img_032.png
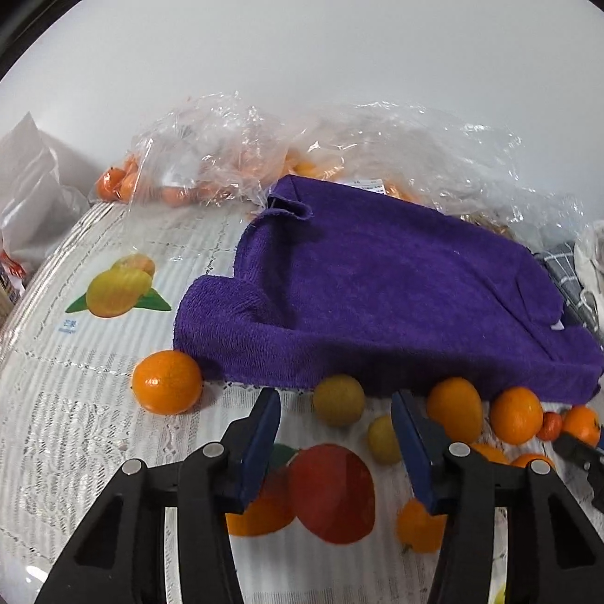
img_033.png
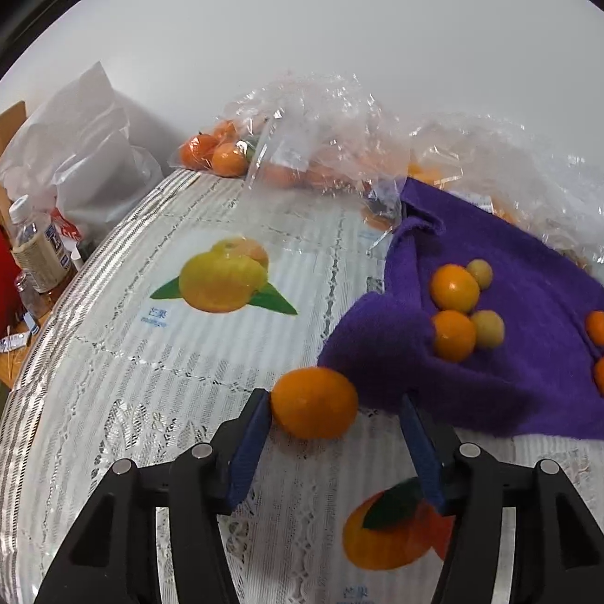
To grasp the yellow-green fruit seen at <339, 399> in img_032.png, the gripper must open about 2.7 centimeters.
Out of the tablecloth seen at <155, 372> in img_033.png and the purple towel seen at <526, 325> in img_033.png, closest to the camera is the tablecloth.
